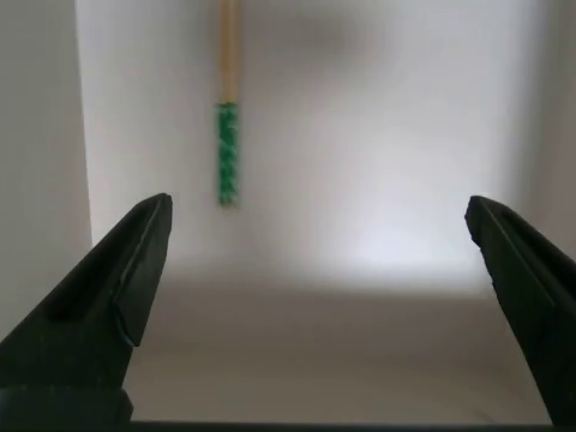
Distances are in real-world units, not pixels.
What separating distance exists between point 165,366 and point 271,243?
0.122 m

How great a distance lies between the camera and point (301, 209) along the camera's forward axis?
303mm

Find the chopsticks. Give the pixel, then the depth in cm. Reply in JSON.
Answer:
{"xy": [226, 120], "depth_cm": 28.9}

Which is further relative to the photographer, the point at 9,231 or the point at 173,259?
the point at 173,259

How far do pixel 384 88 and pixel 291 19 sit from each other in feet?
0.266

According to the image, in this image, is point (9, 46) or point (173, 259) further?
point (173, 259)

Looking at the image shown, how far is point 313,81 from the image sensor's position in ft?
0.919

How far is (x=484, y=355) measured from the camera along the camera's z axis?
29.8 centimetres

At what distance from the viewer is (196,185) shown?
306 mm

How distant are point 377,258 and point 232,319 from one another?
0.428ft

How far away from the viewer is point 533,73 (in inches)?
10.40

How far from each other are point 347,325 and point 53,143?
256mm

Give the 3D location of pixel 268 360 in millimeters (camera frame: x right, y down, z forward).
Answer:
(-15, 114, 308)

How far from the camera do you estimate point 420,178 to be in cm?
29.0

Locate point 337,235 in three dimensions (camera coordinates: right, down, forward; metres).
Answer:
(0.039, 0.016, 0.305)

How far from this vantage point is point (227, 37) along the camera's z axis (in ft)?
0.907

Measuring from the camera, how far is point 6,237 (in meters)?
0.229
